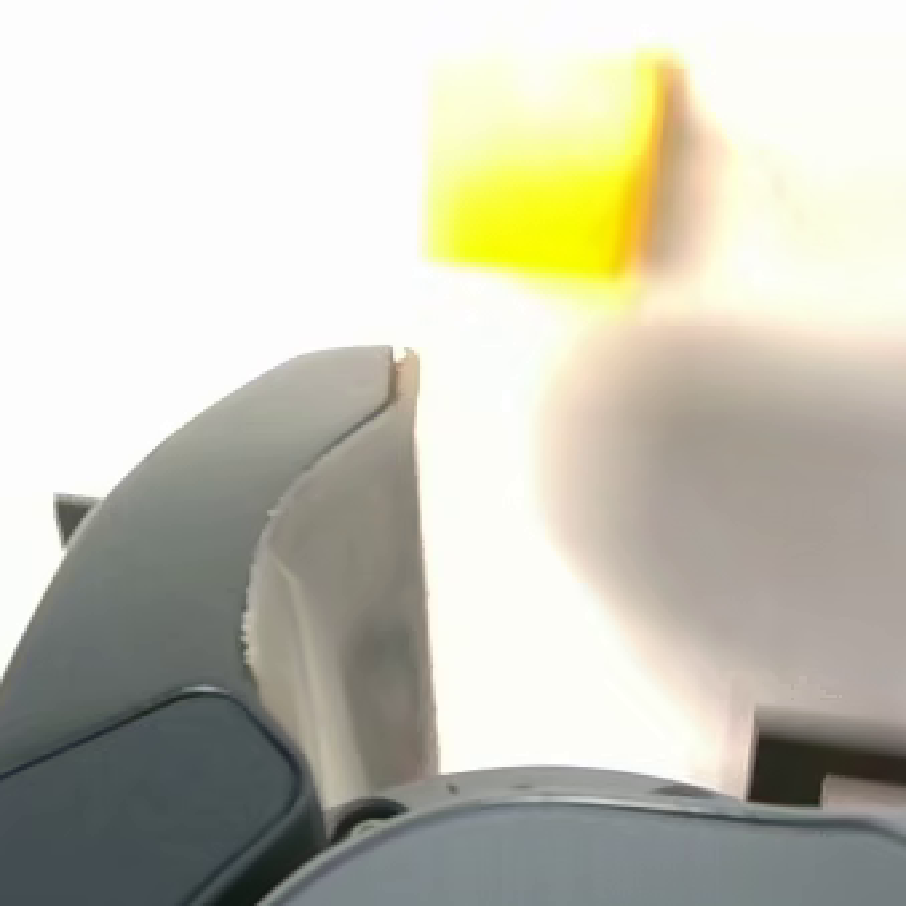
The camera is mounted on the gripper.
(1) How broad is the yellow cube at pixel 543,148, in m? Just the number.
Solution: 0.04
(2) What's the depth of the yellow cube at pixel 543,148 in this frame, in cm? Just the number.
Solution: 18
